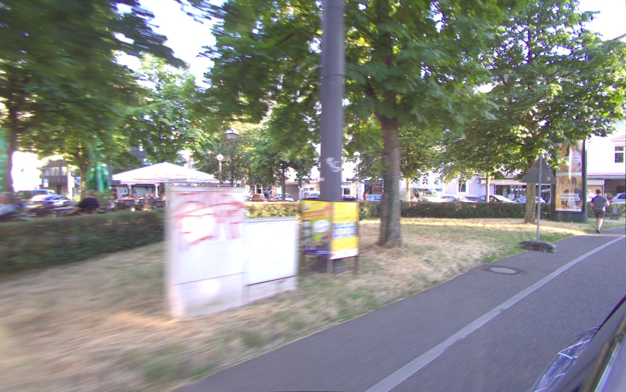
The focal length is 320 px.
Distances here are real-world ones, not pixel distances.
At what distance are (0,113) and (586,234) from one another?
19.8 metres

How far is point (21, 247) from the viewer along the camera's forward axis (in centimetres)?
535

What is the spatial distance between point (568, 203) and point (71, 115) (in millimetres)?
21391

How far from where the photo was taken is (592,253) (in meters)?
8.07

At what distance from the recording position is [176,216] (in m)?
3.46

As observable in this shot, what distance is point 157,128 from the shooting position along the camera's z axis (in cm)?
2205

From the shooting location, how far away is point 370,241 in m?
7.73

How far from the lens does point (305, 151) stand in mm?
23571

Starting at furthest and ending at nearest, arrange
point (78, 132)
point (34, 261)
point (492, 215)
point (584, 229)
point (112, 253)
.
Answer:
1. point (492, 215)
2. point (584, 229)
3. point (78, 132)
4. point (112, 253)
5. point (34, 261)

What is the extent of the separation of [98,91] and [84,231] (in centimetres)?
322

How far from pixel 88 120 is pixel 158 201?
8.74 metres

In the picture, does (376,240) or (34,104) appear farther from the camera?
(34,104)

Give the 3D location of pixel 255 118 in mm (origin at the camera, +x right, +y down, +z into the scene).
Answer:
(-1395, -1856, 8462)

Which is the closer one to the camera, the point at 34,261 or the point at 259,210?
the point at 34,261

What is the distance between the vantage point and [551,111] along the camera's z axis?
13277mm

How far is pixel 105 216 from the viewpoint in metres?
6.86

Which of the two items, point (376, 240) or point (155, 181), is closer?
point (376, 240)

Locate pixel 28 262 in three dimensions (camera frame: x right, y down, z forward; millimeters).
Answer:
(-4537, 1085, 5233)

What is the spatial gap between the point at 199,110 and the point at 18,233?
351cm

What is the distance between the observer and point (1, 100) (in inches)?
378

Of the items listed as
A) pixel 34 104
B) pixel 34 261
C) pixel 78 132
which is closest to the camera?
pixel 34 261

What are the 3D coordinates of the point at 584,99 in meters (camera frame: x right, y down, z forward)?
(11.25, -3.65, 13.22)

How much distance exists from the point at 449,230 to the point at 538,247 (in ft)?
8.07
